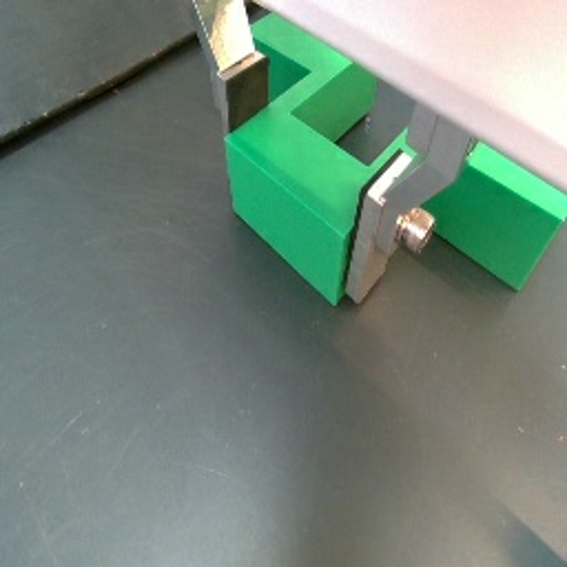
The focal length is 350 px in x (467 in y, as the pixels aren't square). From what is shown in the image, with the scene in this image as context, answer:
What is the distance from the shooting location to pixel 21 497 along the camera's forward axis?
10.5 cm

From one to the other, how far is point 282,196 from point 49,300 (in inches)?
3.97

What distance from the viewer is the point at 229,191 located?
0.17 metres

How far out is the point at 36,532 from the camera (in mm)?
100

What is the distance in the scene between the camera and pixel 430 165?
9.8cm

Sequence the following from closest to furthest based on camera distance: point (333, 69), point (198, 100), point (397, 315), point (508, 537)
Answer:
1. point (508, 537)
2. point (397, 315)
3. point (333, 69)
4. point (198, 100)

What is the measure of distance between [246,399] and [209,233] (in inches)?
2.55

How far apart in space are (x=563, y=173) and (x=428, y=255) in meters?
0.09

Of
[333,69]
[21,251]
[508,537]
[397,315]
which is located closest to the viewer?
[508,537]

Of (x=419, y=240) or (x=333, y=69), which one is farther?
(x=333, y=69)

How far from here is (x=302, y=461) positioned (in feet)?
0.35

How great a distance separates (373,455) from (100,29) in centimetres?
23.9

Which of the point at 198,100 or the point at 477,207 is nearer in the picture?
the point at 477,207

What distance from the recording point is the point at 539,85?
0.190 feet

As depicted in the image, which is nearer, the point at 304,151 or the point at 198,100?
the point at 304,151

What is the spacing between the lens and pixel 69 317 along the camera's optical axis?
13.7 cm

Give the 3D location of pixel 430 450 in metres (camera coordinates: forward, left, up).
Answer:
(0.109, -0.049, -0.039)

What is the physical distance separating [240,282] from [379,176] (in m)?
0.06

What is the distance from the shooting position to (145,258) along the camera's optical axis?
152 millimetres

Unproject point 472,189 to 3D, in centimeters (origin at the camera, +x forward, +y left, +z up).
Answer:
(14.4, -8.2, 3.0)

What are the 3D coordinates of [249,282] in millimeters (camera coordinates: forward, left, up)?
(144, 11, 1)

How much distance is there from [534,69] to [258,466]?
3.88 inches

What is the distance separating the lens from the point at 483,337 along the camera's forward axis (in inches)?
5.05
